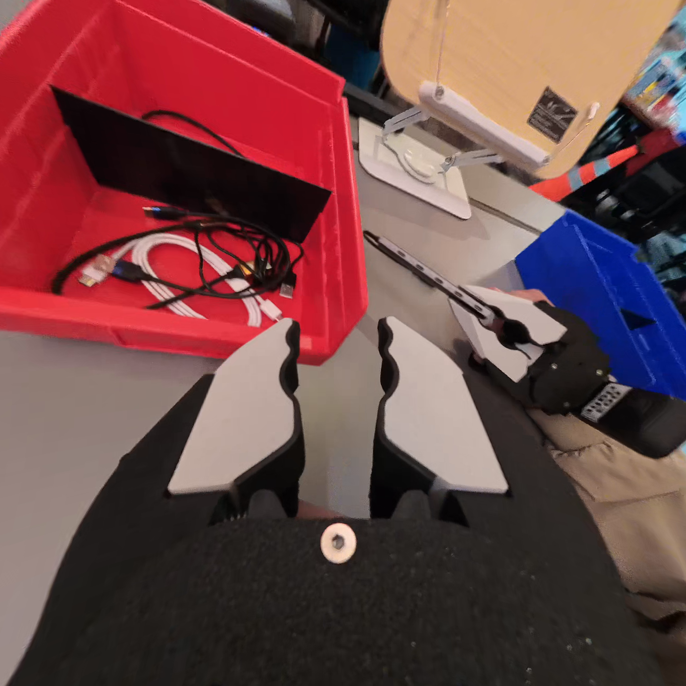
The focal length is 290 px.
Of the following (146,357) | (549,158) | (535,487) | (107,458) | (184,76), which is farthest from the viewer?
(549,158)

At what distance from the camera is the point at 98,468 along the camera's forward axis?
179 mm

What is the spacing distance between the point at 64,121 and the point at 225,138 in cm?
16.9

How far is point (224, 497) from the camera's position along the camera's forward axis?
61mm

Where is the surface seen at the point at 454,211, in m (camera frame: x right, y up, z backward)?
(0.192, 0.226, -0.496)

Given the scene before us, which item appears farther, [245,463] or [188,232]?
[188,232]

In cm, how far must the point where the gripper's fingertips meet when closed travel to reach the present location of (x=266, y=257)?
16.3

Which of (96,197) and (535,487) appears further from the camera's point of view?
(96,197)

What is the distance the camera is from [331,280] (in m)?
0.238

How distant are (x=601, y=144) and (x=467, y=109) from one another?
5285 millimetres

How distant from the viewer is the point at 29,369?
0.605 ft

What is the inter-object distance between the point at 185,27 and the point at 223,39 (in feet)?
0.105

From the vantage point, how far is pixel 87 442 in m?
0.182

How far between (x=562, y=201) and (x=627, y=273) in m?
3.204

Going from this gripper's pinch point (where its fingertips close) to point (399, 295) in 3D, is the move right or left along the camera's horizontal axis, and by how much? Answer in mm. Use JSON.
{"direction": "right", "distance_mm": 72}

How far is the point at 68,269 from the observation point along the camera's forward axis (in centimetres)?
20.8

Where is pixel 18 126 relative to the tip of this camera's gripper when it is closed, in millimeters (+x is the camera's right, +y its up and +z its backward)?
(-183, 113, -21)

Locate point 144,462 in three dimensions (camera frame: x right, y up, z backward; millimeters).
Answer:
(-45, -27, -66)

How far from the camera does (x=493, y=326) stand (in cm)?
32.0

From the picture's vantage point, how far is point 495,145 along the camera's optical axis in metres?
0.379

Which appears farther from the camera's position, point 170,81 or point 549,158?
point 549,158

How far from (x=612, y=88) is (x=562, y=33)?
11.4cm

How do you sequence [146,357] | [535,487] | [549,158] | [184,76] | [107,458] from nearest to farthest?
[535,487]
[107,458]
[146,357]
[184,76]
[549,158]

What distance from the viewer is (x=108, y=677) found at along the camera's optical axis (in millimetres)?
37

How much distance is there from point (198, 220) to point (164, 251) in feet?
0.137

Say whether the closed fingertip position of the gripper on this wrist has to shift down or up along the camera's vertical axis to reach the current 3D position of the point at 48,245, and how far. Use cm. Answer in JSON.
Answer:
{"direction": "up", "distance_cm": 5.7}

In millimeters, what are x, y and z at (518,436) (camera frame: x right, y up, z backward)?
(44, -23, -73)
